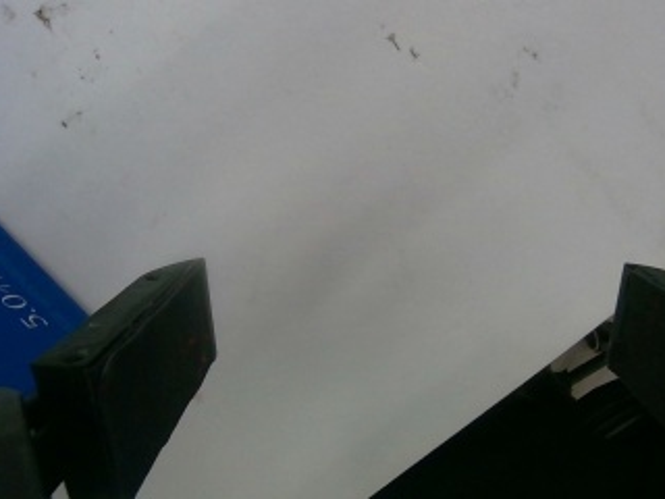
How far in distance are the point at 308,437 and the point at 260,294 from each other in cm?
7.5

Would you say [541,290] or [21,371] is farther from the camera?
[541,290]

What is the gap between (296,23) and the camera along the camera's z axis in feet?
0.63

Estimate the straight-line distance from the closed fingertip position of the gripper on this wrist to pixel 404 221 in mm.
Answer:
96

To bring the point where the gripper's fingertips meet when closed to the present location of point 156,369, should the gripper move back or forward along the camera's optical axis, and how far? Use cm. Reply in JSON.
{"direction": "back", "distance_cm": 3.4}

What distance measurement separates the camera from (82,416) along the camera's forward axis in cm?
6.4

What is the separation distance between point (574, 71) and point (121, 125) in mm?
200

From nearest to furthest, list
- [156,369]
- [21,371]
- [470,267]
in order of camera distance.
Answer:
[156,369]
[21,371]
[470,267]

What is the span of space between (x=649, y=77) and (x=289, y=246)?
183 millimetres

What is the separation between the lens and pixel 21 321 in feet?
0.58

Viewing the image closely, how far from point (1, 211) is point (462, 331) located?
0.688 ft

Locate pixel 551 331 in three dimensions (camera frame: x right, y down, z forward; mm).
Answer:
(108, 41, 215)

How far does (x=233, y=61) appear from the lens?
193 millimetres

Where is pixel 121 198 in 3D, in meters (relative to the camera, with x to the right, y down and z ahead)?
(-0.090, -0.022, 0.200)

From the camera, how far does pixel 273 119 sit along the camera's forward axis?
0.645 ft

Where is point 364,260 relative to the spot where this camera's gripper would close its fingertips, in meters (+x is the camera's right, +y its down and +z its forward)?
(-0.003, -0.003, 0.095)

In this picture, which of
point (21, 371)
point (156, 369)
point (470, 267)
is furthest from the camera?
point (470, 267)

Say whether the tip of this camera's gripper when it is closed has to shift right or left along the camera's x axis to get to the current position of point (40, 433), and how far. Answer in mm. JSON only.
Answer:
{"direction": "left", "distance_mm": 57}

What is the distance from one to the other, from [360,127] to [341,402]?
0.13 metres

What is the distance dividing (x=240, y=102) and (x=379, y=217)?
0.08 m

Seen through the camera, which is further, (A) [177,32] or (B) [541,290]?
(B) [541,290]

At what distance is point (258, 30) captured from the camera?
0.19m

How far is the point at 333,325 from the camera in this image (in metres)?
0.21

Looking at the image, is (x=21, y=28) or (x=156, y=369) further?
(x=21, y=28)

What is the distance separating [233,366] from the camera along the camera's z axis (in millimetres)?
214

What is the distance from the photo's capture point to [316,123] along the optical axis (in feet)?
0.65

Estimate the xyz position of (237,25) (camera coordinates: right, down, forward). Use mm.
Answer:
(-39, -94, 192)
